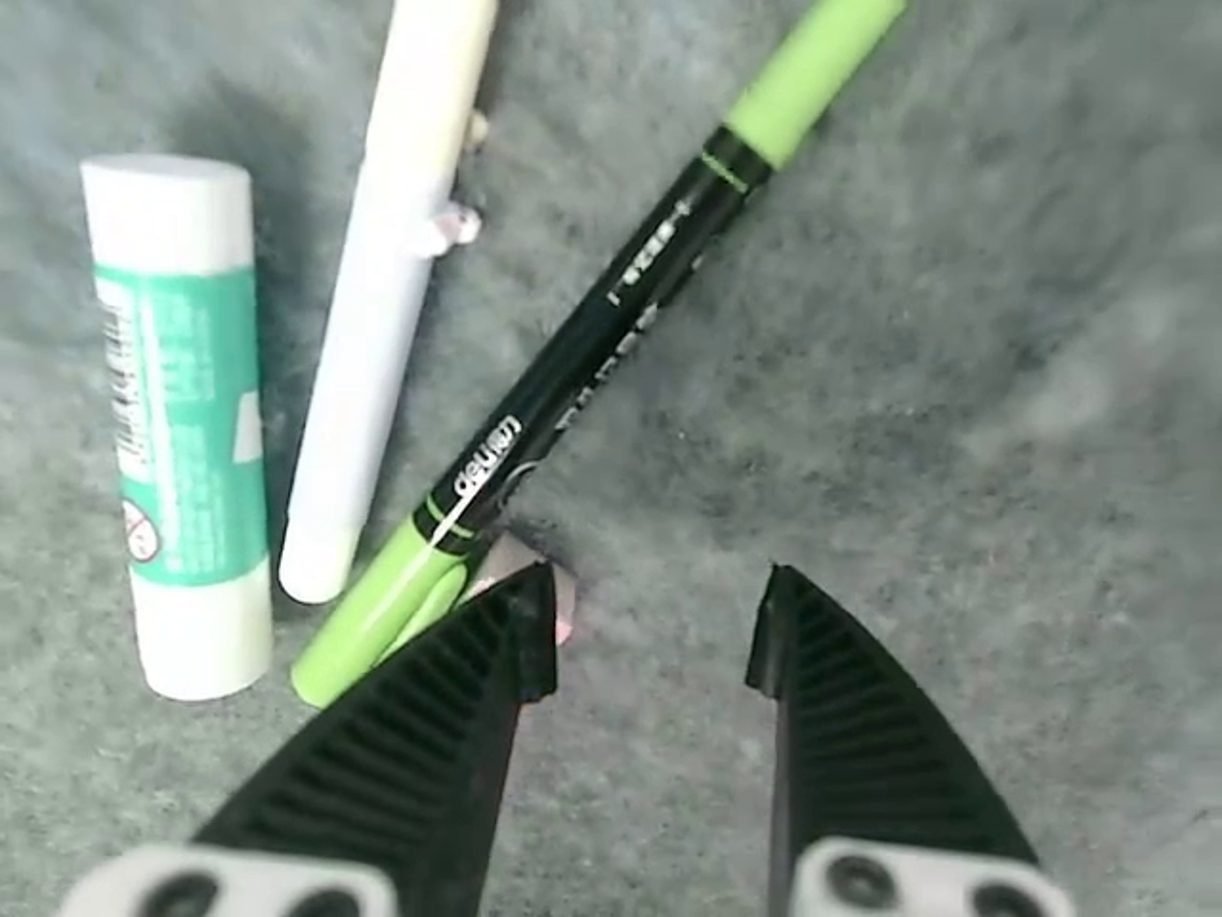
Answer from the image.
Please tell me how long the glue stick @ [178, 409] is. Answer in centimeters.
9cm

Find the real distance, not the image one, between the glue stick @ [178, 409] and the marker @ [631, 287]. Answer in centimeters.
7cm

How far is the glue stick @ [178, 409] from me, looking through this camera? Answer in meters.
0.12m

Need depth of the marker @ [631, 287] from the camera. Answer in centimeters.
13cm

